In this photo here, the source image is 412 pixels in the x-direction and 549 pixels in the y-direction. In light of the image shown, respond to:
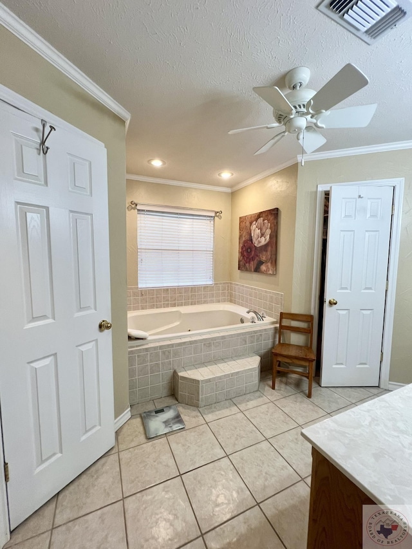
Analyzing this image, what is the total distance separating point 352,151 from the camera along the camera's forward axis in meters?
2.28

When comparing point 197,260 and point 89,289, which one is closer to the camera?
point 89,289

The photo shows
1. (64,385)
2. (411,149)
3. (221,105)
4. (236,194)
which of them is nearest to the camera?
(64,385)

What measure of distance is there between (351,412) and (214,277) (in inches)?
117

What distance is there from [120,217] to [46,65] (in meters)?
0.89

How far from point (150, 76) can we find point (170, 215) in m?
2.05

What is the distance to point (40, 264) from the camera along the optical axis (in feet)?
3.75

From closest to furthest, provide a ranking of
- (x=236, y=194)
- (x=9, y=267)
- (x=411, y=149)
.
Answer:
1. (x=9, y=267)
2. (x=411, y=149)
3. (x=236, y=194)

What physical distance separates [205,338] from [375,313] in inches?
71.2

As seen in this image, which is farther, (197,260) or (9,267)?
(197,260)

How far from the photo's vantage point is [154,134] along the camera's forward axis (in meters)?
1.99

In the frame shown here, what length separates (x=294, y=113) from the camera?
1.34m

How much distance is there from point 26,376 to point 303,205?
2759 millimetres

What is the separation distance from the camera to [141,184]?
313 cm

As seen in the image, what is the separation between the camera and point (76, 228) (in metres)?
1.29

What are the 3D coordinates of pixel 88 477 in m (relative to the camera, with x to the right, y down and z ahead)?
(-0.74, 1.27, 1.38)

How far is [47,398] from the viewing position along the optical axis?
120 centimetres

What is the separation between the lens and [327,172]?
239cm

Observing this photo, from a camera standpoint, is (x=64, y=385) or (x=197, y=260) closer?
(x=64, y=385)

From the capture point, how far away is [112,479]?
4.48 ft

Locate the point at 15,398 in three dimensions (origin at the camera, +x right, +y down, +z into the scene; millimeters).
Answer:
(-934, 607, 1079)

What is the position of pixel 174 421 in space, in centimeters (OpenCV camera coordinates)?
(-26, 123, 183)

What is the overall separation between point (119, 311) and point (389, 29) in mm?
2248
